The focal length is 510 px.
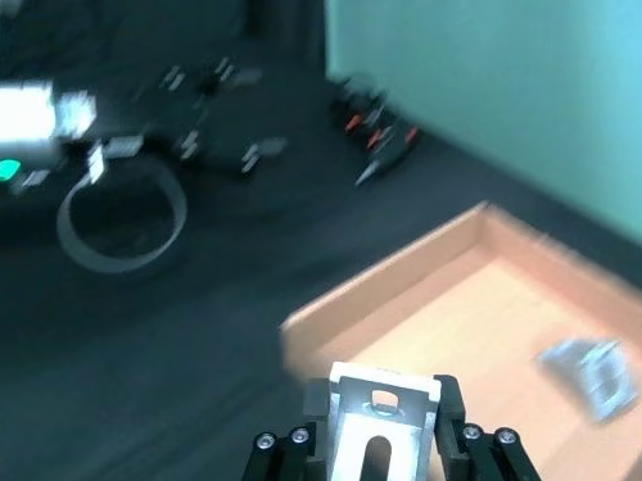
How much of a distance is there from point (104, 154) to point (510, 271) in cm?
32.0

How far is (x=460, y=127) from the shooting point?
0.925 meters

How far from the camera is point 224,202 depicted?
18.75 inches

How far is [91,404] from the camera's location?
317 mm

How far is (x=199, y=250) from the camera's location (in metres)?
0.424

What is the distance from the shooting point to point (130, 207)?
0.463 metres

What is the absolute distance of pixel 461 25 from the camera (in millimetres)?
831

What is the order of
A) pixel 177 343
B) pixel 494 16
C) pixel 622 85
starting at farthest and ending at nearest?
pixel 494 16
pixel 622 85
pixel 177 343

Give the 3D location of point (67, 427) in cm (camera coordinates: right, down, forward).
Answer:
(-14.8, 11.0, 30.5)

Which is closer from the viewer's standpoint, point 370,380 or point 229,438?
point 370,380

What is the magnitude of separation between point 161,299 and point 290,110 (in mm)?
325

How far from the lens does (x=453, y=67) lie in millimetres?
880

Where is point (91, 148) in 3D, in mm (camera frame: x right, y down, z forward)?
(-153, -62, 341)

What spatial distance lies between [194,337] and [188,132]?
14.4cm

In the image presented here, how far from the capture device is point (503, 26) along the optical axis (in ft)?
2.516

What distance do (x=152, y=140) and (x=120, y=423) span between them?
0.605 ft

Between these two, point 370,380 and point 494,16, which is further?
point 494,16

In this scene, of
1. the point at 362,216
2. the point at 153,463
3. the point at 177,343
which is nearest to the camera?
the point at 153,463

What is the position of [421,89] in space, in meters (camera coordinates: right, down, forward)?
(0.197, -0.296, 0.967)

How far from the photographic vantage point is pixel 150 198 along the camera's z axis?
0.475 metres

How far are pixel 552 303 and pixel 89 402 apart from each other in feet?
1.093

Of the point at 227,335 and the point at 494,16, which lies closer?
the point at 227,335

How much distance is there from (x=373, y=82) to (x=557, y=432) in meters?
0.895
